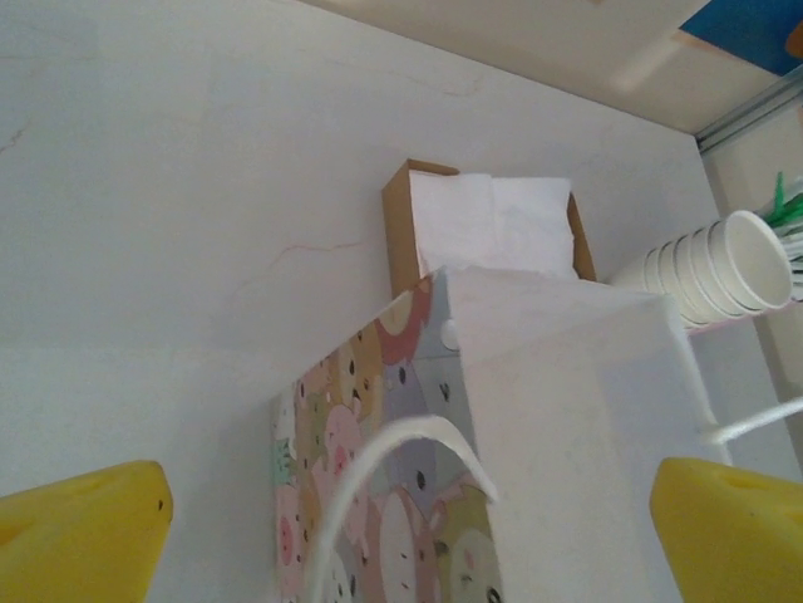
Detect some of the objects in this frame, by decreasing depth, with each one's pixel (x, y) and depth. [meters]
- white paper cup: [631, 277], 0.478 m
- white paper napkin: [467, 220], 0.469 m
- white paper cup: [653, 282], 0.452 m
- white paper cup: [669, 279], 0.436 m
- cardboard box: [405, 271], 0.435 m
- white paper cup: [704, 305], 0.422 m
- white paper cup: [750, 263], 0.419 m
- white paper cup: [701, 261], 0.408 m
- cartoon animal gift bag: [418, 530], 0.164 m

